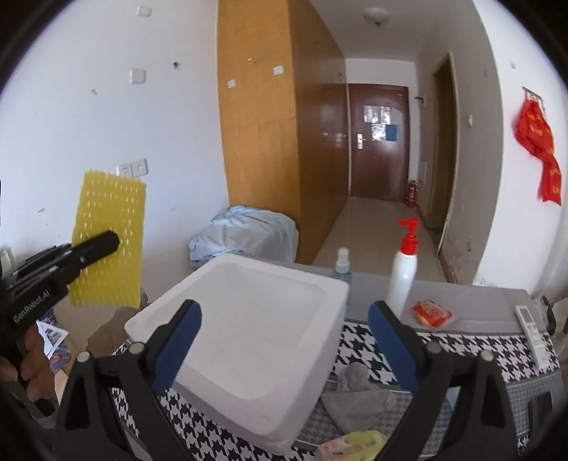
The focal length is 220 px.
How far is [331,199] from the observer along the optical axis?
234.8 centimetres

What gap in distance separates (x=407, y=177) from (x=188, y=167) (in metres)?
3.342

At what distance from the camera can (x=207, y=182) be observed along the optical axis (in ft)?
4.548

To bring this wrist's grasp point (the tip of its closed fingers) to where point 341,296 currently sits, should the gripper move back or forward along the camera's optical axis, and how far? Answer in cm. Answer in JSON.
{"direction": "forward", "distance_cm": 7.6}

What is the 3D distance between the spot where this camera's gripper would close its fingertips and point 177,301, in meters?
0.153

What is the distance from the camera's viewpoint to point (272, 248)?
1276mm

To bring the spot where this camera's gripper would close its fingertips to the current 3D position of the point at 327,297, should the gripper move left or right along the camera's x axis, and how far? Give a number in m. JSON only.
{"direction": "right", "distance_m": 0.041}

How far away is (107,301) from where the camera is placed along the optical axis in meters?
0.133

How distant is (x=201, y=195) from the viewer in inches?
53.55

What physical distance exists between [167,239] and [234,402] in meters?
1.230

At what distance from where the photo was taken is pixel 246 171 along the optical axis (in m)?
1.477

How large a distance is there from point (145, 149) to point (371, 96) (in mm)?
3411

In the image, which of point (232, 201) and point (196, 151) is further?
point (232, 201)

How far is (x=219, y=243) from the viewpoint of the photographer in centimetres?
122.1

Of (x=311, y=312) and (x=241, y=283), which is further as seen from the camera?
(x=241, y=283)

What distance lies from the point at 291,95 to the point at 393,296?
1.272 metres

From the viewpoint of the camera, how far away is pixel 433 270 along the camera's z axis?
1627mm

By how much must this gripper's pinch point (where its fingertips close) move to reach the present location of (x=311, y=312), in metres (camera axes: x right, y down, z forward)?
(0.030, 0.045, 0.112)

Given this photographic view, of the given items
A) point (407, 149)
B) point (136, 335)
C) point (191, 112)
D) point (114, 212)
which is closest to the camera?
point (114, 212)

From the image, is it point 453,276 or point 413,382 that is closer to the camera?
point 413,382

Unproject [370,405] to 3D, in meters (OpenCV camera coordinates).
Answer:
(0.115, 0.220, 0.213)

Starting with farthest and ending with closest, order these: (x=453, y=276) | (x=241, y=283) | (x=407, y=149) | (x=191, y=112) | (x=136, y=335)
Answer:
1. (x=407, y=149)
2. (x=453, y=276)
3. (x=191, y=112)
4. (x=241, y=283)
5. (x=136, y=335)

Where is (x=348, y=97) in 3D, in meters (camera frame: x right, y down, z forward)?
(1.062, -2.389, 2.920)

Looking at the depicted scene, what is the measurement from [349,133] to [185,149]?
2.946 m

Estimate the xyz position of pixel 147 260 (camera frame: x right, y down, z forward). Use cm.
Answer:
(-75.6, 10.6, 103.0)

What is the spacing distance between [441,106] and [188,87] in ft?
8.318

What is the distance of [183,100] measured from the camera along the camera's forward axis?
1.023m
